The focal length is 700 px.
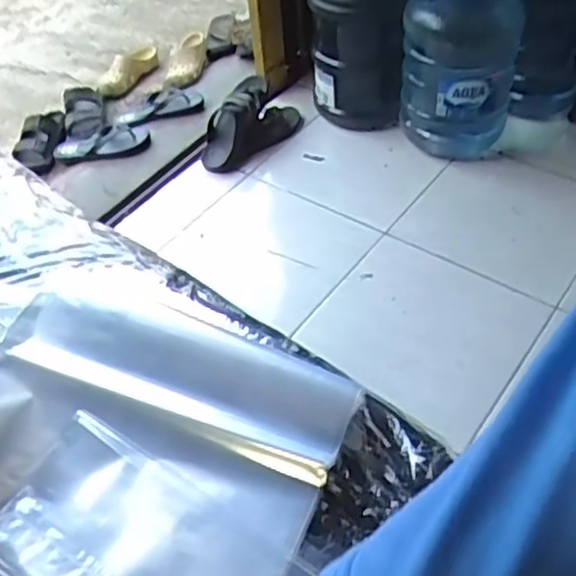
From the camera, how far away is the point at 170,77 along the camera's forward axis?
2.233 meters

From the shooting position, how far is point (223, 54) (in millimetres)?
2281

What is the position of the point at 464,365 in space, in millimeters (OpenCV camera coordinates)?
(330, 145, 1313)

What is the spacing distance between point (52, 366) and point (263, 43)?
1459 mm

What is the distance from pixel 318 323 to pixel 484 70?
0.660 m

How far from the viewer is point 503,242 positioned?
1.544 m

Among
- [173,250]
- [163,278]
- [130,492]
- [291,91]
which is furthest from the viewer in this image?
[291,91]

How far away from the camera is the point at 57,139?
1913 millimetres

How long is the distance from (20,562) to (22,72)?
225.4 centimetres

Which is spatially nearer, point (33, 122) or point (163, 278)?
point (163, 278)

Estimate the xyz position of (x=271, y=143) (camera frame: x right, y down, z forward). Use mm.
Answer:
(-44, -383, 1852)

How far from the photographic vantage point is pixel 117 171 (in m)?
1.896

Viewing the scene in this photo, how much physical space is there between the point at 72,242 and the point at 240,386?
1.040ft

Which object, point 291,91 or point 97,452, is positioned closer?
point 97,452

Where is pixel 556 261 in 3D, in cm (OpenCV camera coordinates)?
(57.1, -5.6, 148.7)

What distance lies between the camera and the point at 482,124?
1.643m

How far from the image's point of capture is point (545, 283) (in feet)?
4.760

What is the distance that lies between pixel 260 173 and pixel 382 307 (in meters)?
0.533

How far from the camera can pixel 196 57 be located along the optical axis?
224.6 cm

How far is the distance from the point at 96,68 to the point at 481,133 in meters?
1.408

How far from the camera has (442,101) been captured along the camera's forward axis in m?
1.574

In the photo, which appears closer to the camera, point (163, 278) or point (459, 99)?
point (163, 278)

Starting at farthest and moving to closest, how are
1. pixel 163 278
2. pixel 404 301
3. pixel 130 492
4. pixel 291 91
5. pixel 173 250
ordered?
1. pixel 291 91
2. pixel 173 250
3. pixel 404 301
4. pixel 163 278
5. pixel 130 492
